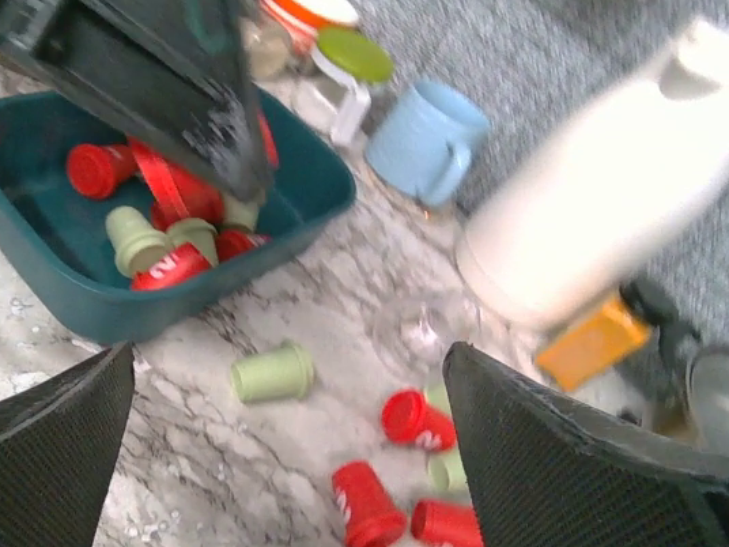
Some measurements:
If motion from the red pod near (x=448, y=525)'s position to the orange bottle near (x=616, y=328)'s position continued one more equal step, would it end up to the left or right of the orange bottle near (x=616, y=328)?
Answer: right
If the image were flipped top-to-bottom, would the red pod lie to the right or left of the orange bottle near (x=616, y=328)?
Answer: left
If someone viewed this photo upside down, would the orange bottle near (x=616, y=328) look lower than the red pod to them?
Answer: yes
